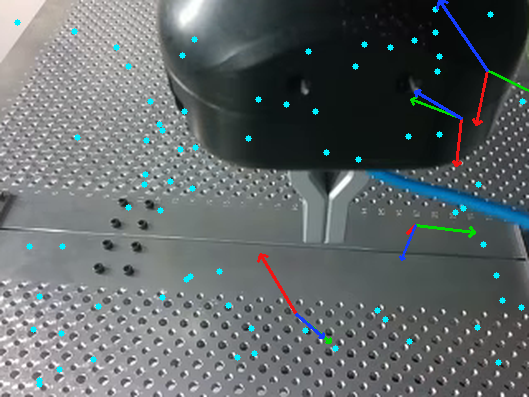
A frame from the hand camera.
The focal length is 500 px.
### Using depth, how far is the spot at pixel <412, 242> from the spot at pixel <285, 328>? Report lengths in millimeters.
173 millimetres

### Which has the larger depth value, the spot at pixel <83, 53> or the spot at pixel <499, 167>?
The spot at pixel <83, 53>

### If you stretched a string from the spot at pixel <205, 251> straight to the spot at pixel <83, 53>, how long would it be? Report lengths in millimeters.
429 millimetres

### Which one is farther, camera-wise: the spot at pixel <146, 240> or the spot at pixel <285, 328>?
The spot at pixel <146, 240>

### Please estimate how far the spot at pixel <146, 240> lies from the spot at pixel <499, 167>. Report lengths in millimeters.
431 millimetres

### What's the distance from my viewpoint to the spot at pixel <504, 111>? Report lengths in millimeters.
680 millimetres

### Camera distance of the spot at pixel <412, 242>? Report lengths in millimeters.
539 millimetres

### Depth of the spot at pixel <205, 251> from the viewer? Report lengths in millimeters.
536 millimetres

